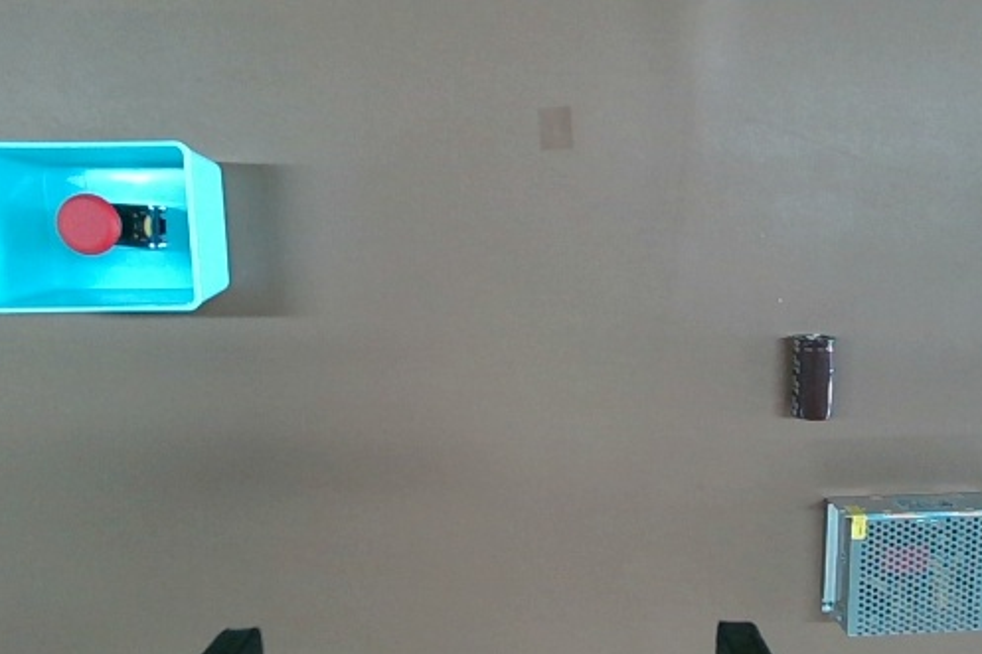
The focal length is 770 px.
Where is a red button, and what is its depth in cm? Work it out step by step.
Location: (87, 222)
Endpoints: (58, 224), (119, 224)
Size in pixels = 119 - 58 = 61 px
Actual size ≈ 3.9 cm
Distance from the camera = focal length · actual size / size in pixels = 770 · 3.9 / 61 = 49.2 cm
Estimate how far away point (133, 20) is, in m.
0.54
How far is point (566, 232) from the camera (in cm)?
56.7
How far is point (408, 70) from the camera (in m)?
0.55
